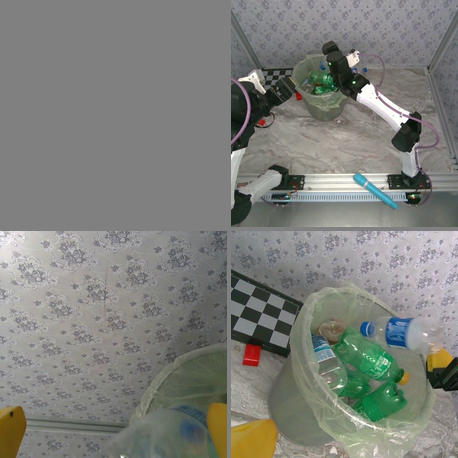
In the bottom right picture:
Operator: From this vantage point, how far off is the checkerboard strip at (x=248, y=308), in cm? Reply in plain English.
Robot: Along the camera's viewing axis, the checkerboard strip at (x=248, y=308) is 50.1 centimeters out.
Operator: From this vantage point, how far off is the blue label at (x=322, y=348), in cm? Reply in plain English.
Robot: Along the camera's viewing axis, the blue label at (x=322, y=348) is 31.5 centimeters out.
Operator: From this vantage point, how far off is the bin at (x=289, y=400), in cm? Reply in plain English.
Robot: Along the camera's viewing axis, the bin at (x=289, y=400) is 35.7 centimeters out.
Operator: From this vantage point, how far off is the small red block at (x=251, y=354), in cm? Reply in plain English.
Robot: Along the camera's viewing axis, the small red block at (x=251, y=354) is 47.5 centimeters out.
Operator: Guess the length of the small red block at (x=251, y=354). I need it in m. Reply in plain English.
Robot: The longest measurement of the small red block at (x=251, y=354) is around 0.052 meters.
